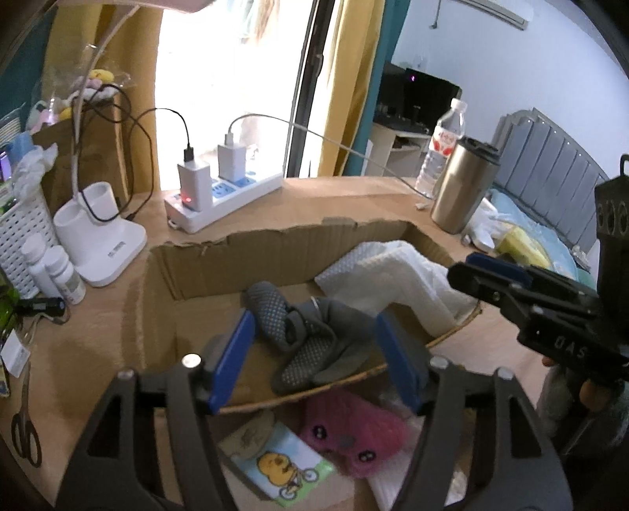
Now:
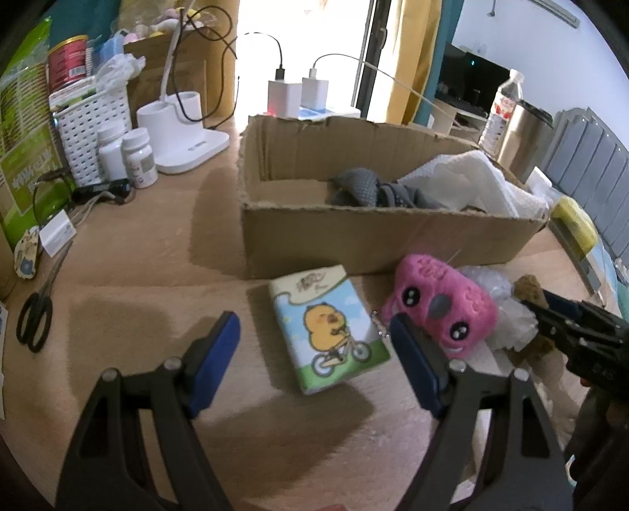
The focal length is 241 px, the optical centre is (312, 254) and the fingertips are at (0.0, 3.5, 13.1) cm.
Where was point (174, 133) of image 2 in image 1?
[92, 238]
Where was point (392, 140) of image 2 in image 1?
[303, 243]
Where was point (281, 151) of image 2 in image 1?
[187, 275]
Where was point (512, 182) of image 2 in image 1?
[444, 264]
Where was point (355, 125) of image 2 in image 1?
[260, 238]
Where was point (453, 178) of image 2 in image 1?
[374, 276]
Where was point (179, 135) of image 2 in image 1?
[97, 240]
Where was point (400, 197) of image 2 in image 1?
[310, 321]
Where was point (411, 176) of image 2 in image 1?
[328, 273]
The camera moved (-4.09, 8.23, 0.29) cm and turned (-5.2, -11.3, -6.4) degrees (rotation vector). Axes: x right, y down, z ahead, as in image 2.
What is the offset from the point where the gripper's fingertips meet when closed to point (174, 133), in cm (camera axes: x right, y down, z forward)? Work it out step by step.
In image 1: (92, 238)
Lens distortion: too large to triangulate
Estimated depth ≈ 22.6 cm
Right of the camera ≈ -16.4 cm
Down from the camera ≈ -14.4 cm
From the fingertips = (right, down, depth) - fingertips = (-16.4, -14.4, 22.6) - (0.0, 3.5, 13.1) = (-16.4, -17.9, 9.5) cm
Between the fingers? no
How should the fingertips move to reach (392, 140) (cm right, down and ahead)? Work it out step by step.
In image 1: (303, 243)
Lens distortion: too large to triangulate
Estimated depth ≈ 20.6 cm
Right of the camera ≈ 7.7 cm
Down from the camera ≈ -11.0 cm
From the fingertips = (right, down, depth) - fingertips = (7.7, -11.0, 20.6) - (0.0, 3.5, 13.1) = (7.7, -14.5, 7.5) cm
Between the fingers? no
